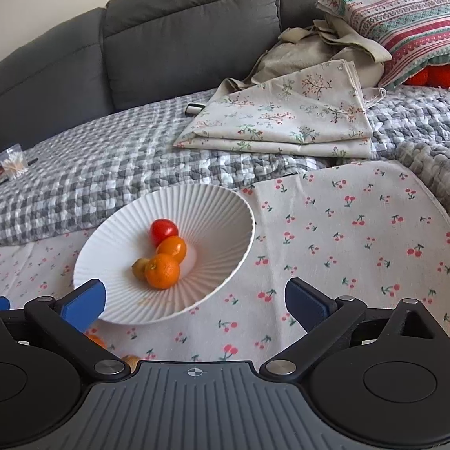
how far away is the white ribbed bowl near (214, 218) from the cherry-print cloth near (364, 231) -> Approx. 7.0 inches
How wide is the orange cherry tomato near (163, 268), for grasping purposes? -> Approx. 1.5 inches
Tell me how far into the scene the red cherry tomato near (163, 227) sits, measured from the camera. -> Approx. 13.8 inches
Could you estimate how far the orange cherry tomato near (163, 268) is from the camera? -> Approx. 11.6 inches
